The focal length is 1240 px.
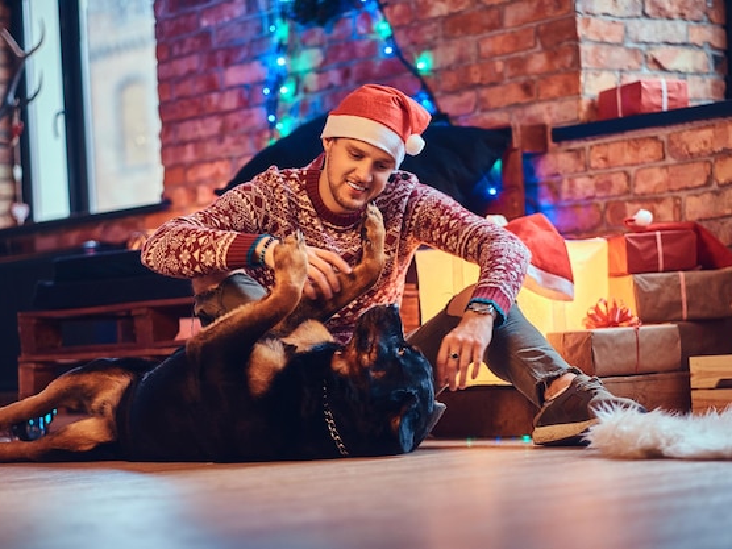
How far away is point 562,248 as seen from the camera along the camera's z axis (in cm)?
341

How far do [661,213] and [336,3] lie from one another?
1586 millimetres

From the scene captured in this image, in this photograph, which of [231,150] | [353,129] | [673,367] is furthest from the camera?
[231,150]

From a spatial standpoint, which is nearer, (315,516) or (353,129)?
(315,516)

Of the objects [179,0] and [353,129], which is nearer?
[353,129]

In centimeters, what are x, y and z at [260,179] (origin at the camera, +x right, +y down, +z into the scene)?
(-25, -22, 287)

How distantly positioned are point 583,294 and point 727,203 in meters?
0.61

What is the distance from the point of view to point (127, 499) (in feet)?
6.42

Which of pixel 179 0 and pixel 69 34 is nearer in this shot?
pixel 179 0

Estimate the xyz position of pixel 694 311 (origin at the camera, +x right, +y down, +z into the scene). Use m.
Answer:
(0.94, 0.11, 3.56)

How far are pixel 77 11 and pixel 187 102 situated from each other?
151 centimetres

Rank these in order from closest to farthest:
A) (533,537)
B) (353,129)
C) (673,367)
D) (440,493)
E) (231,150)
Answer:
1. (533,537)
2. (440,493)
3. (353,129)
4. (673,367)
5. (231,150)

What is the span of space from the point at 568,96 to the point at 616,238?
27.8 inches

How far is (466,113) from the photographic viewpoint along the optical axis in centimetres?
440

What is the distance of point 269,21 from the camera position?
5.07 m

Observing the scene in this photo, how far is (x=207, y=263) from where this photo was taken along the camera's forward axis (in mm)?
2618

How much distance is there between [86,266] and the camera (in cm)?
444

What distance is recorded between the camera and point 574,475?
2067 millimetres

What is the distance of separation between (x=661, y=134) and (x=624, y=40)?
408 mm

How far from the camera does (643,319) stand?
3.53 m

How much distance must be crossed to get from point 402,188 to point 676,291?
1.08 metres

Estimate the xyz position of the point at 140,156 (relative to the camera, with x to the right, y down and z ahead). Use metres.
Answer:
(-1.18, -0.62, 6.45)

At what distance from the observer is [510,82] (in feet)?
14.0
